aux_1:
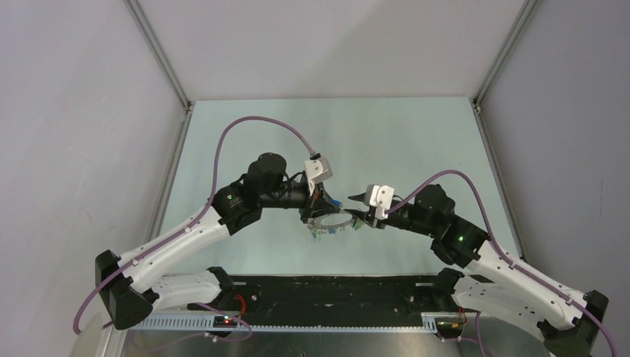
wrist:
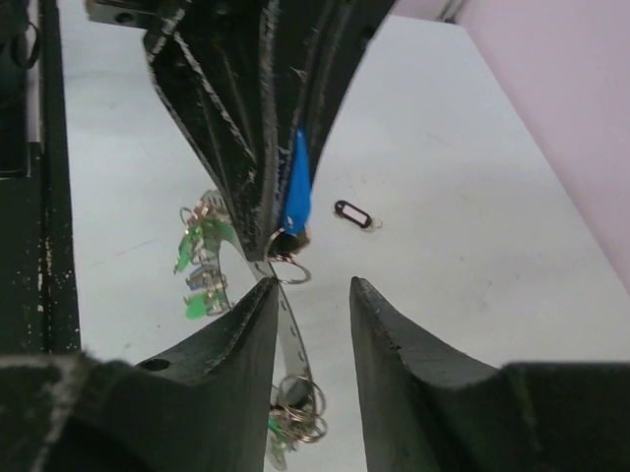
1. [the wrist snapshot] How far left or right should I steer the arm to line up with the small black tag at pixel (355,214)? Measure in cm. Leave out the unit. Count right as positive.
+4.8
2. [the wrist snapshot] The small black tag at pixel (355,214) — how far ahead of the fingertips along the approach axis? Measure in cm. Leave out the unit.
26.0
